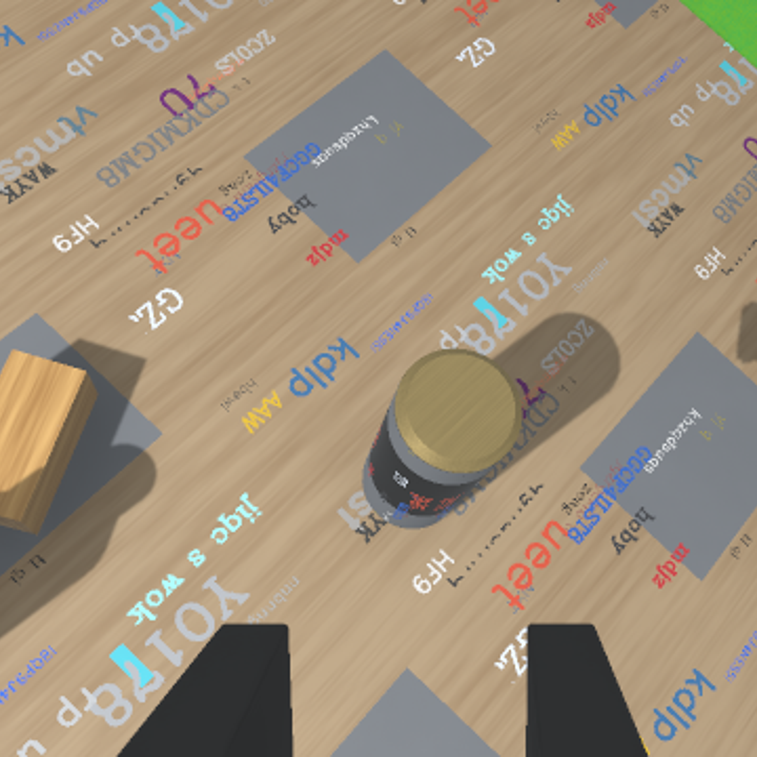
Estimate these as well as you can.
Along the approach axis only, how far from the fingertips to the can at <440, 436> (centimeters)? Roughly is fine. About 25 centimeters.
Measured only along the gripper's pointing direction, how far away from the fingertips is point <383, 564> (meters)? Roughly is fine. 0.35 meters more.
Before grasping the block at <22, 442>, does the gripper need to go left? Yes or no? Yes
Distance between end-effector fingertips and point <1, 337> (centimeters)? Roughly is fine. Roughly 43 centimeters.
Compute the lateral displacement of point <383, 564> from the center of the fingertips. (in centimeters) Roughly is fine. Roughly 4 centimeters left.
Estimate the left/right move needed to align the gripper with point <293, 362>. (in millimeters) About 95 millimeters left.
